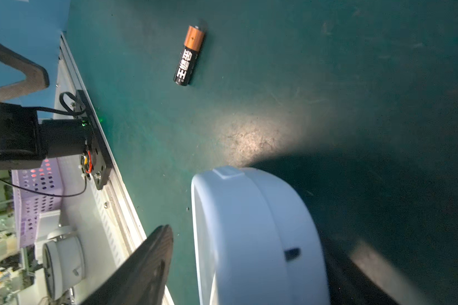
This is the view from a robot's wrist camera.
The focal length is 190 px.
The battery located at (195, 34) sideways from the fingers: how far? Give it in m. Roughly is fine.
For the battery: 0.04 m to the left.
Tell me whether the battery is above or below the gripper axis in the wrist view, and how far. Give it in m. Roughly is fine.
Just 0.09 m up.
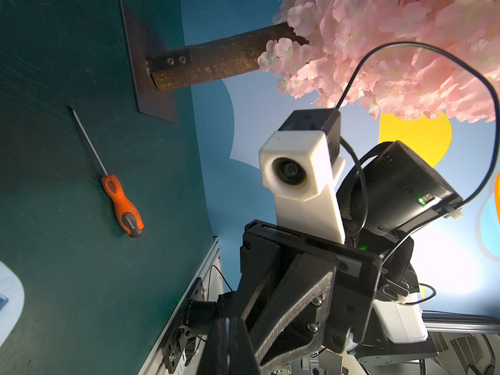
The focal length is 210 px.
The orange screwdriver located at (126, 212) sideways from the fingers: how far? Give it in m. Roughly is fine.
For the orange screwdriver: 0.13 m to the left.
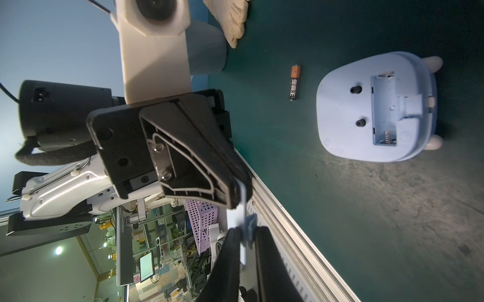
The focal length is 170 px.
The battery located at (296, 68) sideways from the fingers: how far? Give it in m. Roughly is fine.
For the battery: 0.07 m to the right.
